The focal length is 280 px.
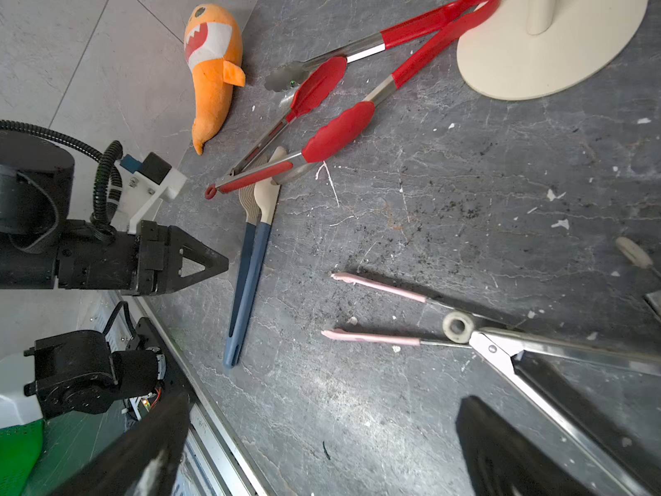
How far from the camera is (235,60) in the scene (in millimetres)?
481

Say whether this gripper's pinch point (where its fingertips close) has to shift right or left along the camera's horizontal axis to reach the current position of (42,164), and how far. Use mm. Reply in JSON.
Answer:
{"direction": "left", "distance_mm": 215}

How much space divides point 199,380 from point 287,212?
256 mm

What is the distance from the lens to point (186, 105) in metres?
0.599

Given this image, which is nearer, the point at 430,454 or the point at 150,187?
the point at 430,454

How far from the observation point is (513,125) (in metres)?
0.260

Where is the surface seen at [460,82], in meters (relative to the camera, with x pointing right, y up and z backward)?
(0.137, 0.163, -0.296)

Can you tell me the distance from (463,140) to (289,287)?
246 mm

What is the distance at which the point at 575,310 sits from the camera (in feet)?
0.689

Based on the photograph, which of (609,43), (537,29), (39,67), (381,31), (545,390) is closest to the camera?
(545,390)

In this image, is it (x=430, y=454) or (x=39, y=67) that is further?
(x=39, y=67)

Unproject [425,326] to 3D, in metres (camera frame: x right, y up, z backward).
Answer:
(0.088, -0.069, -0.260)

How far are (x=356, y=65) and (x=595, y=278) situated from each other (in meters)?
0.341

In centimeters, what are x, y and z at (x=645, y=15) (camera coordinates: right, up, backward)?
(25.5, 17.5, -22.9)

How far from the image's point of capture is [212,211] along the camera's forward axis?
1.527 feet

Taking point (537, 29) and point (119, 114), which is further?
point (119, 114)

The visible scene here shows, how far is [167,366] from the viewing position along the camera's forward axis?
1.372 feet

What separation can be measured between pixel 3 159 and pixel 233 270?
0.249 metres

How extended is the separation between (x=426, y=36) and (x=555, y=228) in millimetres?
249

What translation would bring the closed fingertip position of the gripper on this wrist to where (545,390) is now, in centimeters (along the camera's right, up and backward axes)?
(16.1, -4.8, -11.3)

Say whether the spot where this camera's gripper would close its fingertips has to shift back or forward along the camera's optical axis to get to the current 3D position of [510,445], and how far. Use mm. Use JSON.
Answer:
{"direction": "back", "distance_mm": 25}

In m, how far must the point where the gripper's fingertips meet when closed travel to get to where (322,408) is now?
0.224

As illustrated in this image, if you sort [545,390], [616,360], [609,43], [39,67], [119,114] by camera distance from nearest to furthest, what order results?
[616,360] < [545,390] < [609,43] < [39,67] < [119,114]

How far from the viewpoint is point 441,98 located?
302 millimetres

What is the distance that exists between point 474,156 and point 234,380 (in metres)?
0.370

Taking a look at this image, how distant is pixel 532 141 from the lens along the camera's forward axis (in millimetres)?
249

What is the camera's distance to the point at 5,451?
0.512 meters
